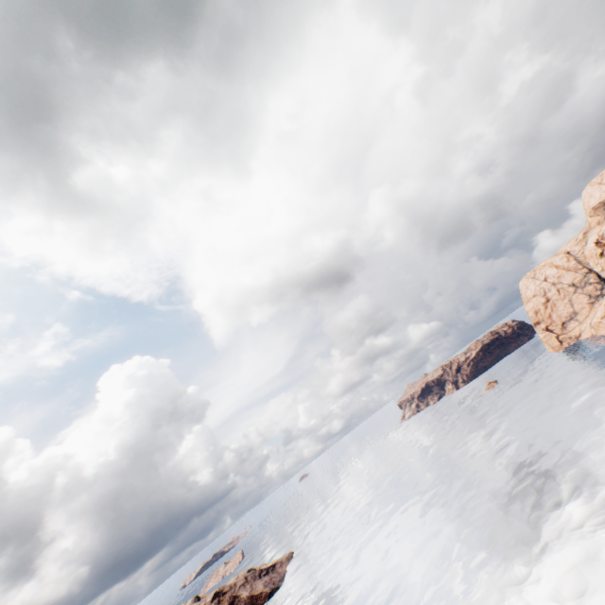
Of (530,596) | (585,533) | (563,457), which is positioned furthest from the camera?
(563,457)

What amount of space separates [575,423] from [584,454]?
13.0m

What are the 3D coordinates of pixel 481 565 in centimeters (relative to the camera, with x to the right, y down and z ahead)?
(2619, 3848, 4422)

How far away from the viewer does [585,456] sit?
5000 centimetres

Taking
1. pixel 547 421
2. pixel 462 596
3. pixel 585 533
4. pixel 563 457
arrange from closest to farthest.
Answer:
pixel 585 533
pixel 462 596
pixel 563 457
pixel 547 421

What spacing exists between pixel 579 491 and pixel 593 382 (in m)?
39.7

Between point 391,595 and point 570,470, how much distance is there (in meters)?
36.7

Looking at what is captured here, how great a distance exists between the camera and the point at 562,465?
51750 millimetres

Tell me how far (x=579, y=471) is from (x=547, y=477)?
523 centimetres

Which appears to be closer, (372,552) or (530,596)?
(530,596)

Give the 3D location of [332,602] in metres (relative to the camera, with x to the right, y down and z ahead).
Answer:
(6.21, 62.57, 63.06)

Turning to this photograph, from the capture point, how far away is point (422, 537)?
61781 mm

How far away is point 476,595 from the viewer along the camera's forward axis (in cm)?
4022

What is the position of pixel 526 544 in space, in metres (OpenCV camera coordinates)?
(31.06, 33.69, 42.03)

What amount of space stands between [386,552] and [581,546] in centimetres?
4226

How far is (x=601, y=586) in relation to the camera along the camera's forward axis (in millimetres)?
30828

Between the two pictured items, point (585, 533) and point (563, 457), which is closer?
point (585, 533)

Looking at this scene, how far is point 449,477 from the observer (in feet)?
256

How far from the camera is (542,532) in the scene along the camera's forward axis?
1654 inches

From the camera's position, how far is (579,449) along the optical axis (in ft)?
172

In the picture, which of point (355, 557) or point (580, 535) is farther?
point (355, 557)

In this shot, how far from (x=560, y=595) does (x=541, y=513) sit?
14.6m

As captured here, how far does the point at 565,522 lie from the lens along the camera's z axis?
40.9 metres
